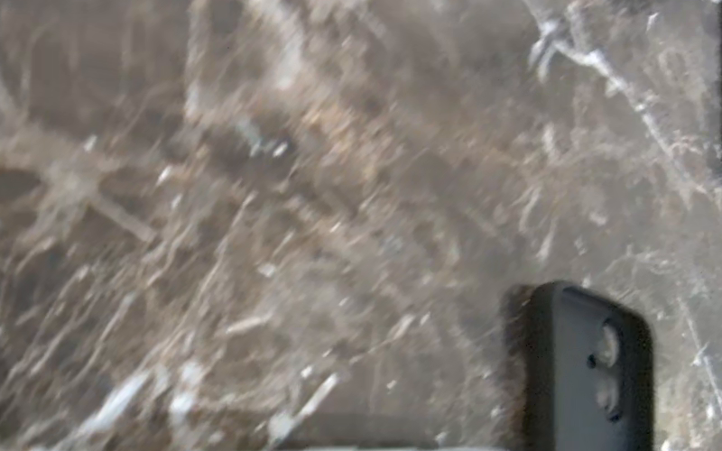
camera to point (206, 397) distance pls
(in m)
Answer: 0.141
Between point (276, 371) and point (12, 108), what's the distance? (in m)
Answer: 0.090
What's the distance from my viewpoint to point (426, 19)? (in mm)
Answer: 238
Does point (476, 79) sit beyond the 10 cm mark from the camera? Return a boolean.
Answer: true
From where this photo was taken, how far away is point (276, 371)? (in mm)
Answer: 159
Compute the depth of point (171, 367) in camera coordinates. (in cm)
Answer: 13.5
